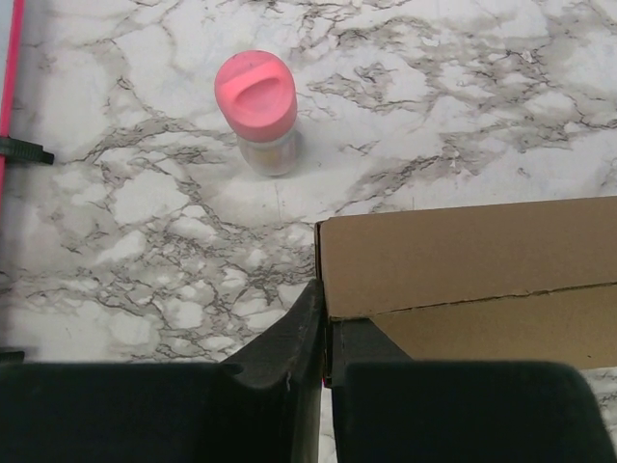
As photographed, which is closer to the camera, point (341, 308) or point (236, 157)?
point (341, 308)

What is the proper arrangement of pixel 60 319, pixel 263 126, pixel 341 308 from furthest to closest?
1. pixel 60 319
2. pixel 263 126
3. pixel 341 308

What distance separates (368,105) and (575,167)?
18.5 cm

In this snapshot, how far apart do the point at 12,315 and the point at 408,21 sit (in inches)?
15.53

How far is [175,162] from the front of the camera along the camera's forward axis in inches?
13.61

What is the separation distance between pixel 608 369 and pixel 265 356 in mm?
364

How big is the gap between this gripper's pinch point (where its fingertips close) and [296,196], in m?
0.199

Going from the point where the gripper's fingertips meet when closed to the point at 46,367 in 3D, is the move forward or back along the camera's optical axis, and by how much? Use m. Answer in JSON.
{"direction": "back", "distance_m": 0.112}

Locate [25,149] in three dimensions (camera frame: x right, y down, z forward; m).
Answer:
(-0.202, -0.058, 0.321)

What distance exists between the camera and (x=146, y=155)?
34.7 cm

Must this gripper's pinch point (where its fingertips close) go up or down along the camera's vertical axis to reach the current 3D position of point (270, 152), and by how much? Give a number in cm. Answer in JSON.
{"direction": "up", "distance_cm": 7.2}

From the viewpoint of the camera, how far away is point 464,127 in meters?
0.341

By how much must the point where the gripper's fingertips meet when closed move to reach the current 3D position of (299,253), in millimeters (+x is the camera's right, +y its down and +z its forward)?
(-15, -3, 188)

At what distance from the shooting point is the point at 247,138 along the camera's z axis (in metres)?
0.243

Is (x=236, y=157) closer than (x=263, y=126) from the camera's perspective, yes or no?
No

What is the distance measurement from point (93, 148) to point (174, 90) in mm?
78

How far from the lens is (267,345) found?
89mm

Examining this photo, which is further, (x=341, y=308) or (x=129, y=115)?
(x=129, y=115)

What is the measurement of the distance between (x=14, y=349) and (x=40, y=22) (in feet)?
0.847

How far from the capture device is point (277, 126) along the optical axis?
0.230 metres

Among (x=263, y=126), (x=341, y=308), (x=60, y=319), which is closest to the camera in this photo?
(x=341, y=308)

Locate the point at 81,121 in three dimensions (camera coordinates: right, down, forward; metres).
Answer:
(-0.179, -0.088, 0.351)

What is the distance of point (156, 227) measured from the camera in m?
0.342

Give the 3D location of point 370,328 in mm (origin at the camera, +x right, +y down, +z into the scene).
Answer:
(15, 23, 98)

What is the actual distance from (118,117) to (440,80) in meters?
0.265

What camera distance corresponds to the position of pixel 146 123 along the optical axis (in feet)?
1.145

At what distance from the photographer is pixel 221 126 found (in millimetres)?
347
